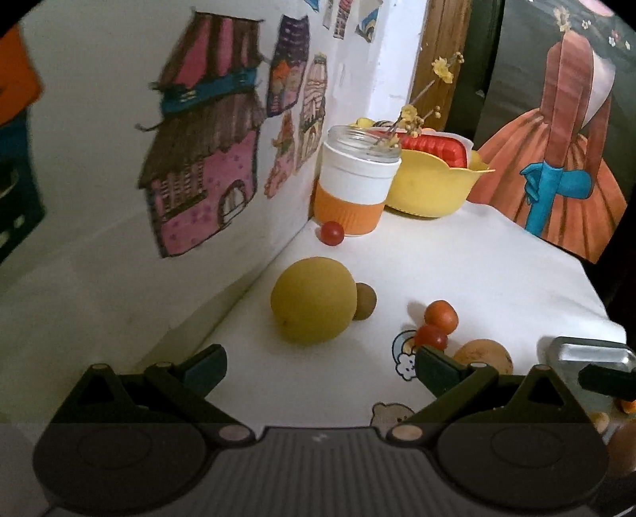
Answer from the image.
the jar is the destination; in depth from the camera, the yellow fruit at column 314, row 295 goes farther
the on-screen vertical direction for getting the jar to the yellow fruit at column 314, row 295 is down
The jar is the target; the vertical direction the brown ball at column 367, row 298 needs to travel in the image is up.
